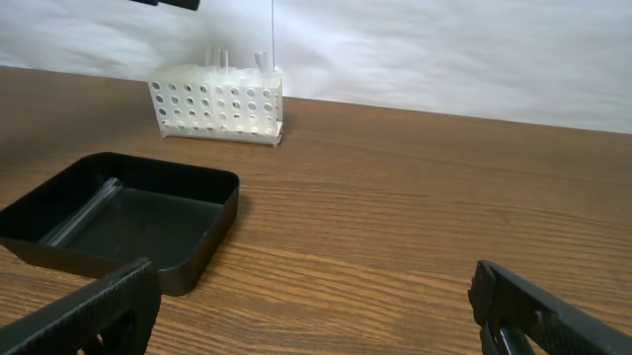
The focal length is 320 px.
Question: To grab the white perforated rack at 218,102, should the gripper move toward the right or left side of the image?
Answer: left

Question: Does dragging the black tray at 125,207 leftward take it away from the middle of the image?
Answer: yes

